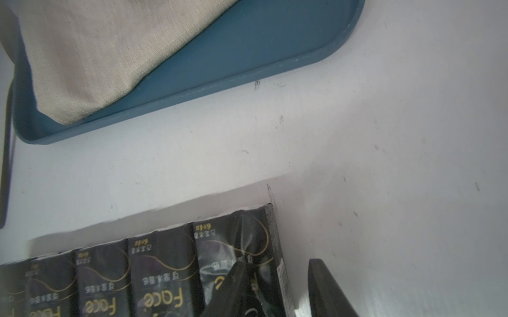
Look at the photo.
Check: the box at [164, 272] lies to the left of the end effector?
Yes

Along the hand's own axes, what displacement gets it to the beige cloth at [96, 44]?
Left: 13.8 cm, up: 10.4 cm, forward: 10.3 cm

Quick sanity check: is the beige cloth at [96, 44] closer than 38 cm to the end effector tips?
Yes

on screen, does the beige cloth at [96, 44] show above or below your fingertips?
Above

